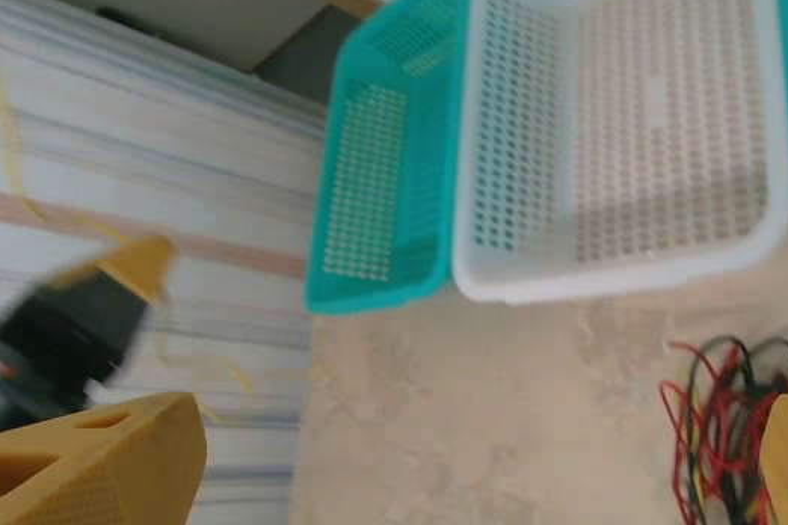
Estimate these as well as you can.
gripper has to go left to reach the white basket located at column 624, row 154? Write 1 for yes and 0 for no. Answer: 0
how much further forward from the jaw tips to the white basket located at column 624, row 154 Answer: 0.404 metres
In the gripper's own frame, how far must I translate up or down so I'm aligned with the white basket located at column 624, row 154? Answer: 0.115 metres down
